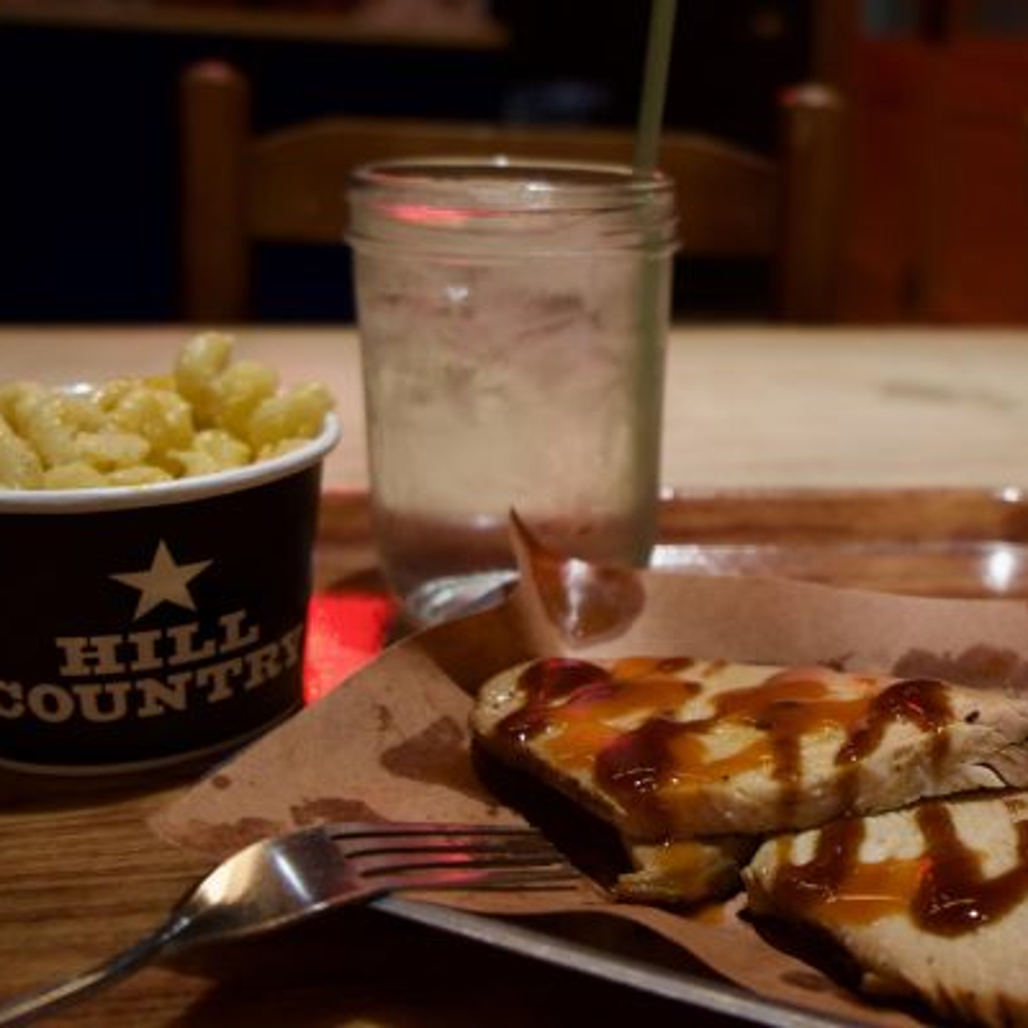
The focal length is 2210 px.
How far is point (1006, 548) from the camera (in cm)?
75.4
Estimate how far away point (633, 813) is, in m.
0.51
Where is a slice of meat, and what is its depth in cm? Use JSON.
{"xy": [756, 741], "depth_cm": 53.0}
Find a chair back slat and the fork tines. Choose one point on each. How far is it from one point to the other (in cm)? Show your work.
Chair back slat: pixel (330, 150), depth ~ 104.6 cm
Fork tines: pixel (453, 857), depth ~ 49.9 cm
Difference across the image ~ 28.1 cm
Depth difference = 104.6 - 49.9 = 54.7 cm
Total distance = sqrt(difference across the image**2 + depth difference**2) = sqrt(28.1**2 + 54.7**2) = 61.5 cm
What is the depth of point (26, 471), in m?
0.54
